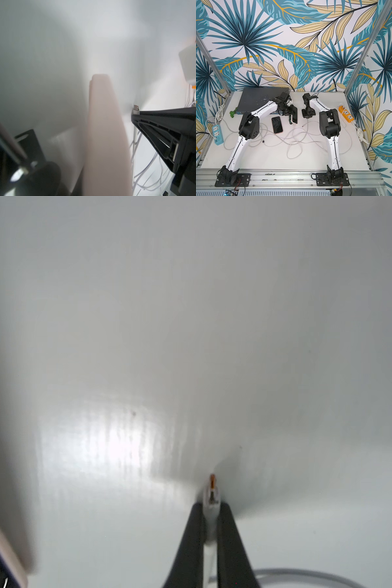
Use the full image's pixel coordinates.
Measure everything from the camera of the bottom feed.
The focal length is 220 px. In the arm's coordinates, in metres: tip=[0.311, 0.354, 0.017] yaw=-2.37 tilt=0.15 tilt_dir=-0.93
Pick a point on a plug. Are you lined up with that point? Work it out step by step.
Plug: at (212, 491)
Going straight down, the gripper lands at: (210, 510)
Gap right in the image ≈ 0.001 m
Gap up in the image ≈ 0.013 m
Image right, in the arm's axes = (cos(yaw), sin(yaw)) = (cos(-2.37), sin(-2.37)) = (-0.717, -0.697)
Image up, in the arm's axes = (-sin(yaw), cos(yaw)) = (0.697, -0.717)
Move = gap right · image right + gap up · image up = 0.001 · (-0.717, -0.697) + 0.013 · (0.697, -0.717) = (0.008, -0.010) m
Goal = tip + move = (0.311, 0.354) + (0.008, -0.010) = (0.319, 0.344) m
Distance to move = √(0.008² + (-0.010)²) = 0.013 m
Lined up (within 0.02 m)? 0.013 < 0.02, so yes
